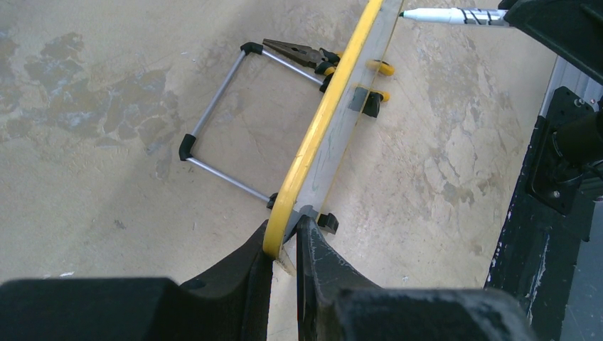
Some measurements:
Determine if the end effector, advanced 0.2 meters along its pointing direction, would still be short of the marker. Return JSON.
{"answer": false}
From the jaws, how far left or right is the marker? Answer in m. Return JSON. Positive means right.
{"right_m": 0.100}
